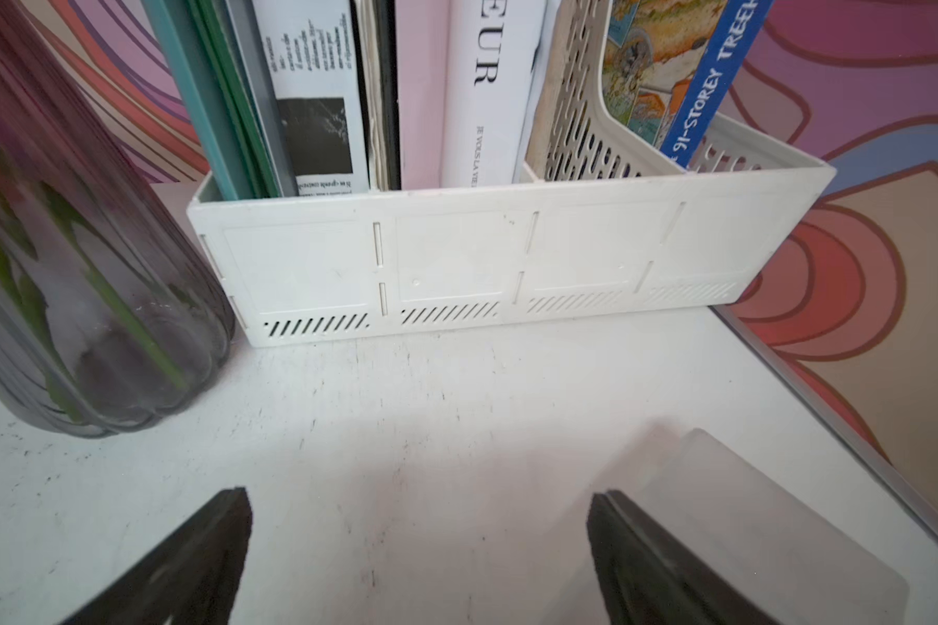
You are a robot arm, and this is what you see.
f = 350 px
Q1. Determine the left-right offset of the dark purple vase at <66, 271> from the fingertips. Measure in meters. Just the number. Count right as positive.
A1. -0.140

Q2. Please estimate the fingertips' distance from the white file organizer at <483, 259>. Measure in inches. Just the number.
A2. 5.3

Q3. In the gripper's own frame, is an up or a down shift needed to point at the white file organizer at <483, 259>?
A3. up

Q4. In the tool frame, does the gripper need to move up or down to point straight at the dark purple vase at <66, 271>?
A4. up

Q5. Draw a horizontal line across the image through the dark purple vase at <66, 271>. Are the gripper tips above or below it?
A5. below

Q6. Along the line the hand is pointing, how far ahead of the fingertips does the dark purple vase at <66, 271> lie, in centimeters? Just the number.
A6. 6.3

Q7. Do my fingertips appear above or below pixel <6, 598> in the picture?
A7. above

